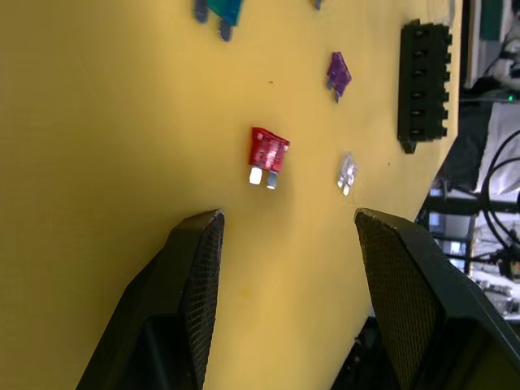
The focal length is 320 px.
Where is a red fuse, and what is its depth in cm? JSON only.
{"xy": [266, 152], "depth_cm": 11.2}
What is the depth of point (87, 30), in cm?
6.8
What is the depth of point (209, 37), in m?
0.093
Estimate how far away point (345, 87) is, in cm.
16.8
